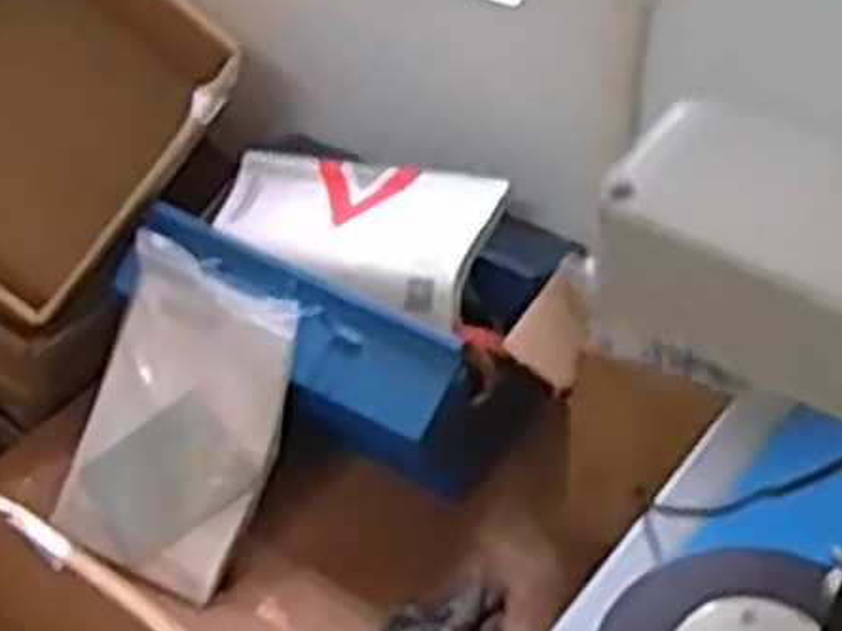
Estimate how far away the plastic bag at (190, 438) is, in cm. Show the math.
Endpoints: (218, 273), (129, 570)
Real size ≈ 27.2 cm
Size in the image = √((218 − 129)² + (570 − 273)²) = 310 px
Focal length ≈ 1420 px
Distance = focal length × real size / size in the image = 1420 × 27.2 / 310 = 124.6 cm
